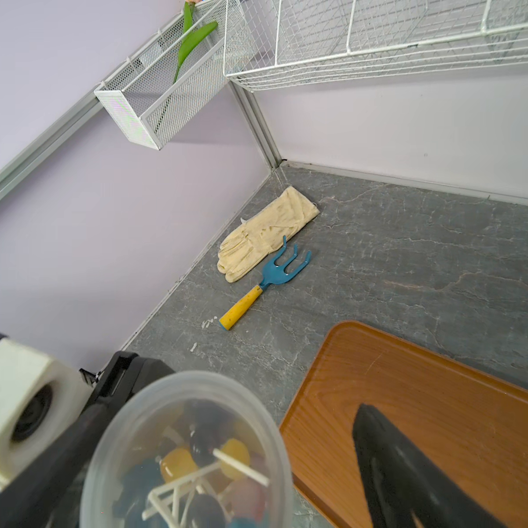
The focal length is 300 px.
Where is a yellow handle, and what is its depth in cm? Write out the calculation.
Pixel: (248, 299)
Opposite edges: (222, 326), (260, 287)
Apparent span = √((260 − 222)² + (326 − 287)²) = 54 px
True span ≈ 10.1 cm
Distance from the camera = focal length × true span / apparent span = 300 × 10.1 / 54 = 56.1 cm
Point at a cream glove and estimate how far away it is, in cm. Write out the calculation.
Pixel: (254, 240)
Opposite edges: (218, 267), (307, 199)
Apparent span = √((307 − 218)² + (267 − 199)²) = 112 px
True span ≈ 24.3 cm
Distance from the camera = focal length × true span / apparent span = 300 × 24.3 / 112 = 65.1 cm
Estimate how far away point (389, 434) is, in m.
0.08
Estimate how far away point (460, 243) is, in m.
0.45
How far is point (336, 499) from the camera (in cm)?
34.5
